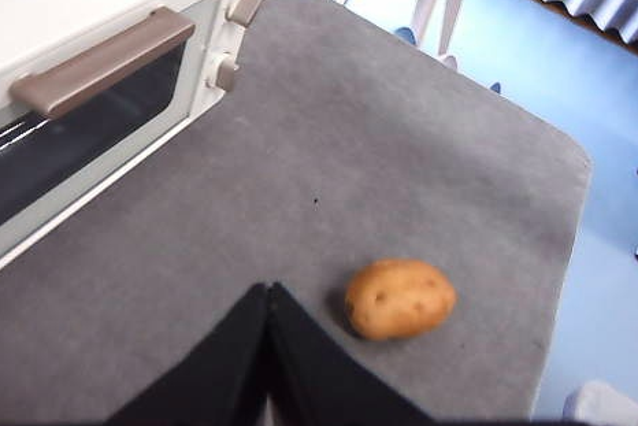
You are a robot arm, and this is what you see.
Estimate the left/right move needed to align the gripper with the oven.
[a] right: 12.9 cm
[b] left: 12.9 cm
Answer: b
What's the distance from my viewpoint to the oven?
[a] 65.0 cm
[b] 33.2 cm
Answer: b
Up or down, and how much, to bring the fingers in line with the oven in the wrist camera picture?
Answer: up: 0.3 cm
